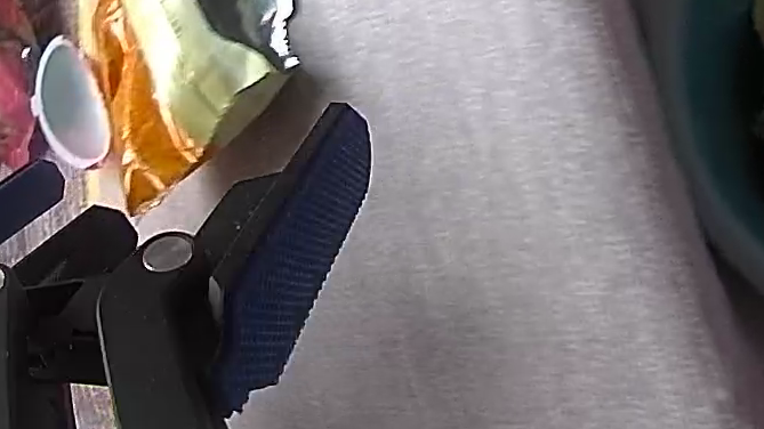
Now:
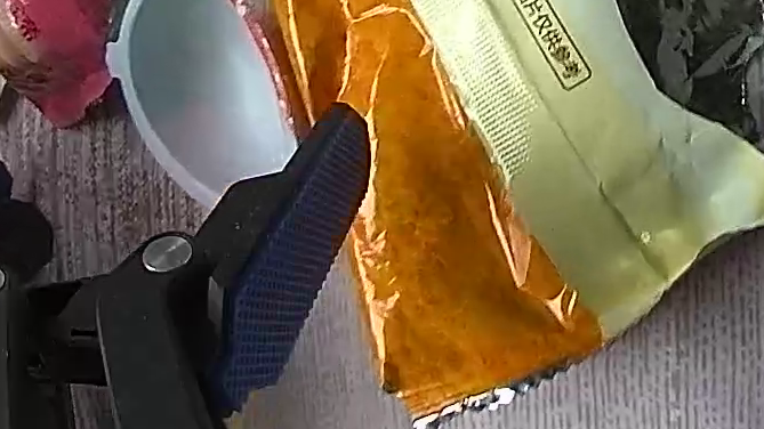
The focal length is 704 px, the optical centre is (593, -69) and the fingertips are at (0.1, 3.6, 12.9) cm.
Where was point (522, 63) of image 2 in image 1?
[172, 53]
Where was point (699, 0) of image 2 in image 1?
out of view
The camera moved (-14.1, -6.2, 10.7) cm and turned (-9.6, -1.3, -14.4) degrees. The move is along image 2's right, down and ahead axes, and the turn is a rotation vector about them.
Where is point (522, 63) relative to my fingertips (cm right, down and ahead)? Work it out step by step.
Match in image 1: (172, 53)
Lens distortion: too large to triangulate
Depth by eye ≈ 11.8 cm
Right of the camera = (x - centre x) · depth / focal length = (522 - 593) · 11.8 / 704 = -1.2 cm
Down from the camera = (y - centre y) · depth / focal length = (63 - (-69)) · 11.8 / 704 = 2.2 cm
Offset = (right, down, depth) - fingertips = (-1.2, 2.2, 11.8) - (0.1, 3.6, 12.9) = (-1.3, -1.4, -1.1) cm
Between the fingers? maybe
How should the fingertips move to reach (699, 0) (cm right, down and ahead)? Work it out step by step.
Match in image 1: out of view, so can't triangulate
Depth by eye ≈ 13.3 cm
Right of the camera = (x - centre x) · depth / focal length = (699 - 593) · 13.3 / 704 = 2.0 cm
Down from the camera = (y - centre y) · depth / focal length = (0 - (-69)) · 13.3 / 704 = 1.3 cm
Offset = (right, down, depth) - fingertips = (2.0, 1.3, 13.3) - (0.1, 3.6, 12.9) = (1.9, -2.3, 0.4) cm
Between the fingers? no
